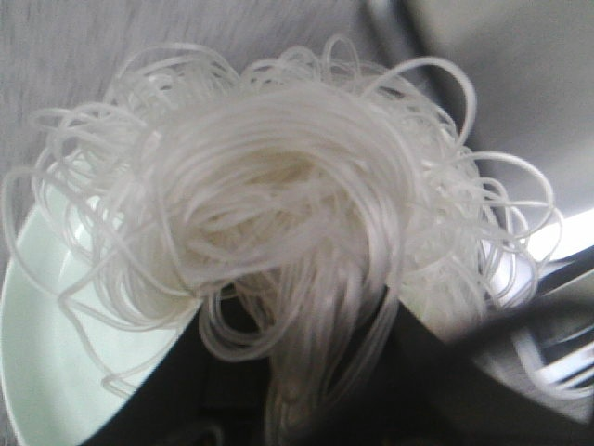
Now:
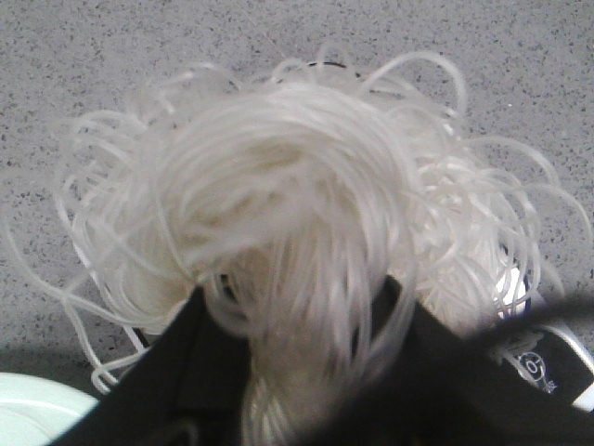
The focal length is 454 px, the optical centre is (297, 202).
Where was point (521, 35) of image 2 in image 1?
out of view
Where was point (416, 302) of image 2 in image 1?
on the gripper
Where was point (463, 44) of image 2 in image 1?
out of view
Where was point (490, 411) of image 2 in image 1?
on the gripper
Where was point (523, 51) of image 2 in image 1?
out of view
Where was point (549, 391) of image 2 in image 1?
out of view
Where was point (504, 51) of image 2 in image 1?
out of view
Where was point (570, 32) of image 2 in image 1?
out of view
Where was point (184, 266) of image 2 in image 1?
moved
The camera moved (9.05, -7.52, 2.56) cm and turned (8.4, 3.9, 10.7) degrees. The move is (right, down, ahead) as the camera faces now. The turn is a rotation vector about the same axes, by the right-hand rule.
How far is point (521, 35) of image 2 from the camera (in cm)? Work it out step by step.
Same point in image 1: out of view, so can't triangulate
Estimated depth ≈ 26.9 cm
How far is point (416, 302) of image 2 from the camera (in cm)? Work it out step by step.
Same point in image 1: it moves with the camera, so can't triangulate
Estimated depth ≈ 9.8 cm
